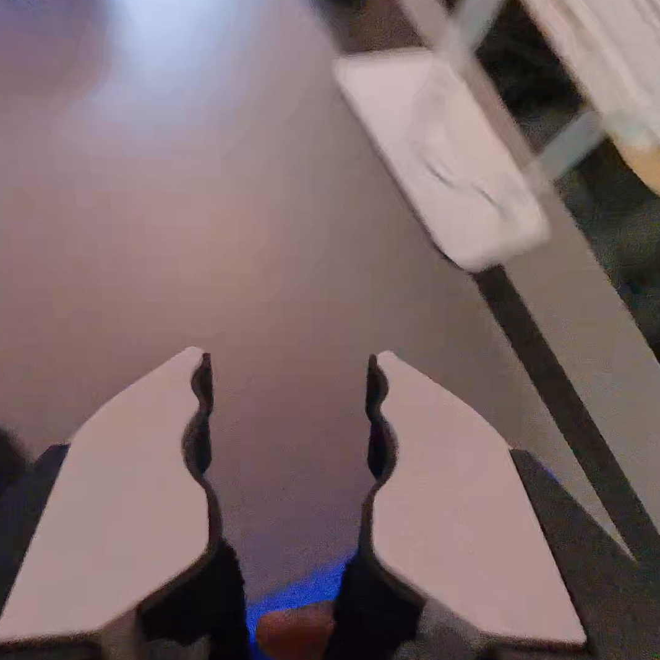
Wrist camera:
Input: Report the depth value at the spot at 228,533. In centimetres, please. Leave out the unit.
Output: 30.6
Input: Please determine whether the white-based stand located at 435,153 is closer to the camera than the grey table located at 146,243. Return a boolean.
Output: False
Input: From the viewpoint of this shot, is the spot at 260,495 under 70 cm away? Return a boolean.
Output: True
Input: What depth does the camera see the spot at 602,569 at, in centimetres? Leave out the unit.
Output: 7.2
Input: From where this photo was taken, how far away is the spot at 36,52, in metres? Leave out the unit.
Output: 0.378
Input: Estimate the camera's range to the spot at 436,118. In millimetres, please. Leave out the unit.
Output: 556
